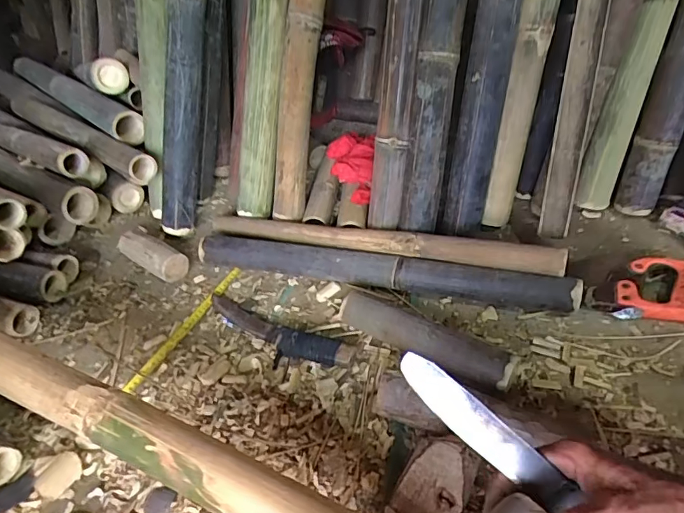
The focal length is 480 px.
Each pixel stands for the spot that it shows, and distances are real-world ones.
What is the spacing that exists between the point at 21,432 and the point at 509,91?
914mm

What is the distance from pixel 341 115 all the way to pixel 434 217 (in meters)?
0.528

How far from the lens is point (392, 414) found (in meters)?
0.605

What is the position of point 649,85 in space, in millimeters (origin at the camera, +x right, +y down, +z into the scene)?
(550, -306, 856)

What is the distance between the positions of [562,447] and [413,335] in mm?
310

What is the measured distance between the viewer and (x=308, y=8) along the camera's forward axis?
823mm

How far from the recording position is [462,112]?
0.759 metres

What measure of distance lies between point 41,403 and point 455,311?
57.7cm

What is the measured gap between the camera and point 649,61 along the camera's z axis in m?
0.818

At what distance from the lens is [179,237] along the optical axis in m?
0.969

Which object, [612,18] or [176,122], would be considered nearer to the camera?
[612,18]

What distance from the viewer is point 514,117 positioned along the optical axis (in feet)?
2.735

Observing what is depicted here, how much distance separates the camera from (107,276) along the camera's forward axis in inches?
36.67

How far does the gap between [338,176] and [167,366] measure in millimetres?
481

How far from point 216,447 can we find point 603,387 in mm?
500

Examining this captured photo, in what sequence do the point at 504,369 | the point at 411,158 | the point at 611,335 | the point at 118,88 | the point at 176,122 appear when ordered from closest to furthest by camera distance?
1. the point at 504,369
2. the point at 611,335
3. the point at 411,158
4. the point at 176,122
5. the point at 118,88

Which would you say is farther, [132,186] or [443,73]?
[132,186]

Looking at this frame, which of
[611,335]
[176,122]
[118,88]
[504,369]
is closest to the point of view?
[504,369]

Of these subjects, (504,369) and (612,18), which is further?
(612,18)

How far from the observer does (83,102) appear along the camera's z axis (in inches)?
43.69

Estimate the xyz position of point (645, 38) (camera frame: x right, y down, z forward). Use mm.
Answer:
(492, -354, 775)

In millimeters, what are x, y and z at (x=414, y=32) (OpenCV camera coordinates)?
(113, -348, 744)

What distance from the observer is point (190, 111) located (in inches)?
35.47
